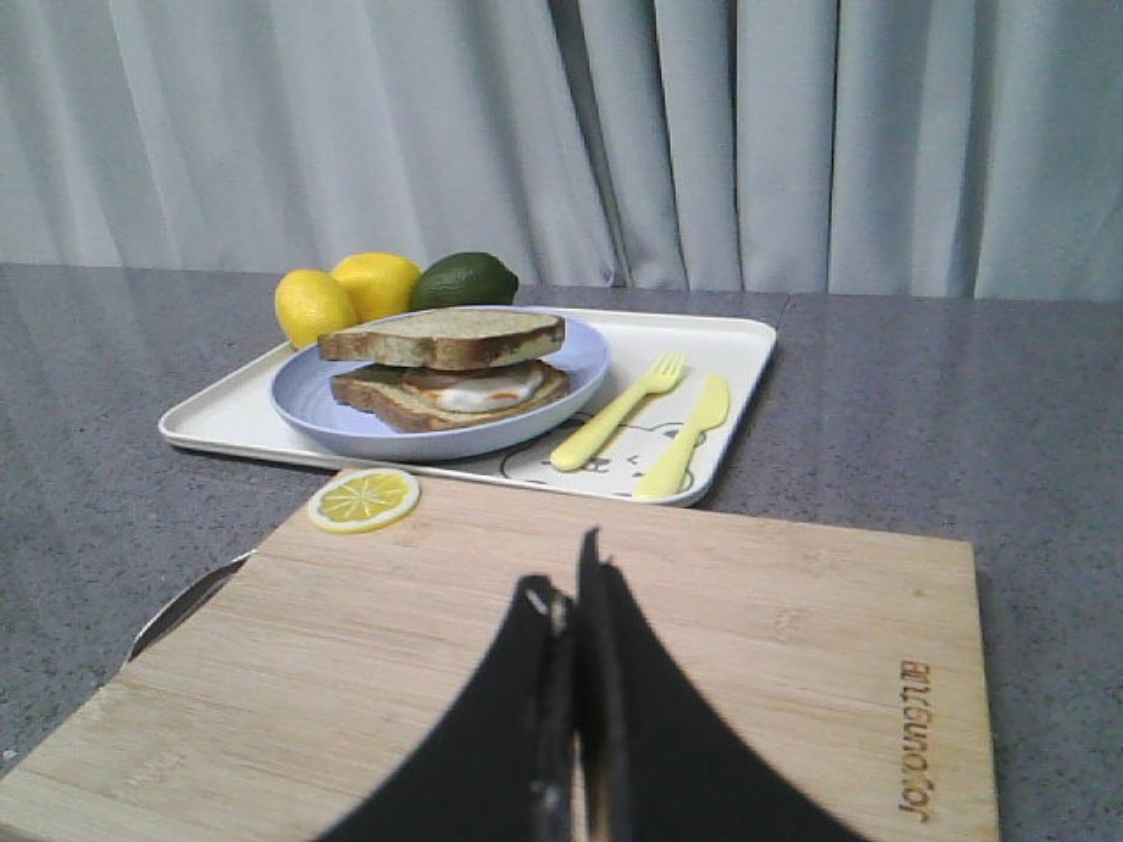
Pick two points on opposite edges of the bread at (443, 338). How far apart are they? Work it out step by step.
Physical size ≈ 16.2 cm
Edge pixels: (320, 338), (564, 338)
Size in the image = 564 - 320 = 244 px
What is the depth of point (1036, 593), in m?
0.376
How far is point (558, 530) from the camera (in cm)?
42.0
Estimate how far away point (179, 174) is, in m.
0.913
